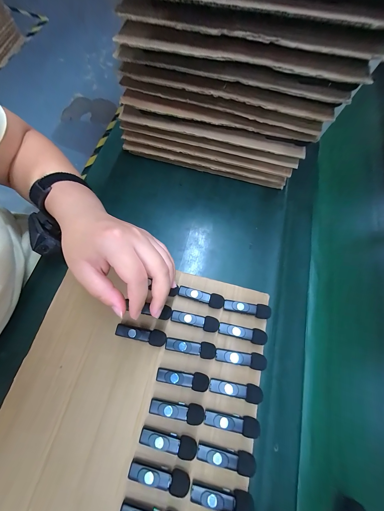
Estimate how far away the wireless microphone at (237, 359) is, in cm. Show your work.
Edge pixels: (216, 351), (266, 364)
Real size across the line of sight ≈ 6.7 cm
Size in the image = √((266 − 216)² + (364 − 351)²) = 52 px
Focal length ≈ 200 px
Depth = focal length × real size / size in the image = 200 × 6.7 / 52 = 25.8 cm
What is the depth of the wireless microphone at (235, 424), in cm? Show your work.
Edge pixels: (205, 413), (260, 430)
Real size across the line of sight ≈ 6.8 cm
Size in the image = √((260 − 205)² + (430 − 413)²) = 58 px
Depth = focal length × real size / size in the image = 200 × 6.8 / 58 = 23.4 cm
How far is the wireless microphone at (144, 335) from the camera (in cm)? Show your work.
Edge pixels: (117, 327), (166, 341)
Real size across the line of sight ≈ 6.7 cm
Size in the image = √((166 − 117)² + (341 − 327)²) = 51 px
Depth = focal length × real size / size in the image = 200 × 6.7 / 51 = 26.3 cm
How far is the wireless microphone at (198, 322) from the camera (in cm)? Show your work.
Edge pixels: (171, 314), (219, 326)
Real size across the line of sight ≈ 6.7 cm
Size in the image = √((219 − 171)² + (326 − 314)²) = 49 px
Depth = focal length × real size / size in the image = 200 × 6.7 / 49 = 27.3 cm
